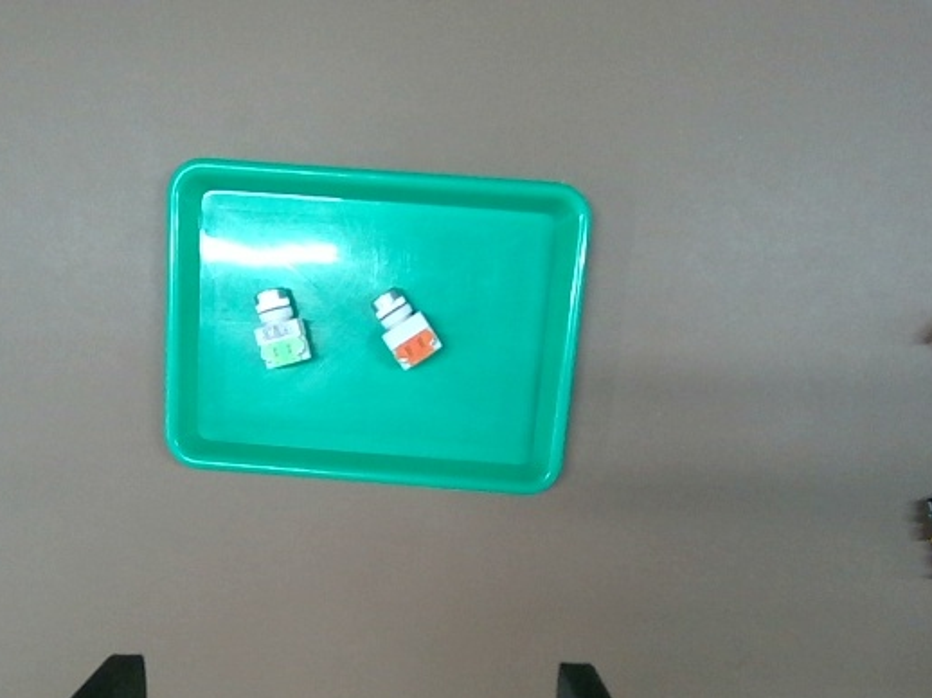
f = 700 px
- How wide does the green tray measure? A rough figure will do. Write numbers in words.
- three hundred thirty-seven millimetres
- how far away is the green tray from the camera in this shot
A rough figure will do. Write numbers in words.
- five hundred eighty millimetres
